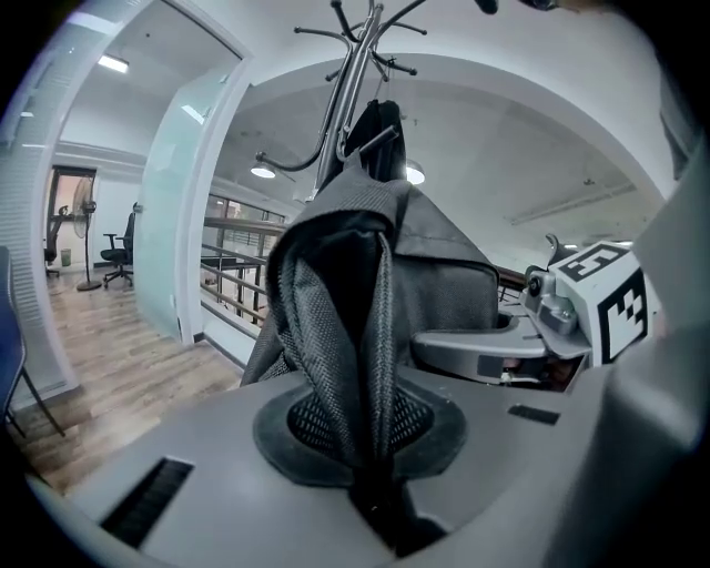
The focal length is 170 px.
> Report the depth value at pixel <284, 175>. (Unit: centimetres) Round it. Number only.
361
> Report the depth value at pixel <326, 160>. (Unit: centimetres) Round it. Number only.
22
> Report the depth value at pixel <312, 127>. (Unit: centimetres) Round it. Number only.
254
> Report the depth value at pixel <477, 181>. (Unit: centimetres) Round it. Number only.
306
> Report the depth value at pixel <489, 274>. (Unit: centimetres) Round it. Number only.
14
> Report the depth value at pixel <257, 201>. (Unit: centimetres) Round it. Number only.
417
